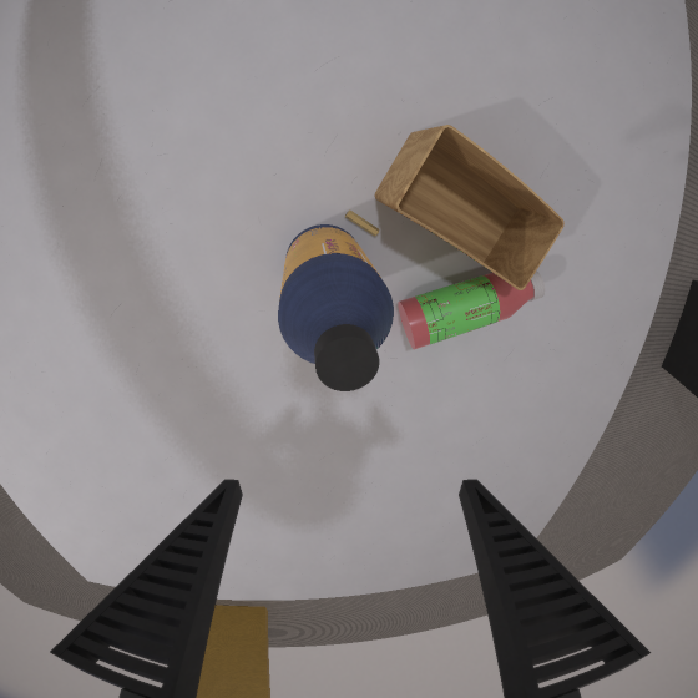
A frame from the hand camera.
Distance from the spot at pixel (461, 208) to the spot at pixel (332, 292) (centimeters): 19 centimeters
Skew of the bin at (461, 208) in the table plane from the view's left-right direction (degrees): 29 deg
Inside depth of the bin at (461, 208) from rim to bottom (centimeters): 7 centimeters
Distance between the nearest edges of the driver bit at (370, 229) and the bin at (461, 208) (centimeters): 2 centimeters
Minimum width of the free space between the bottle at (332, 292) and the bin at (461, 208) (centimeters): 4 centimeters
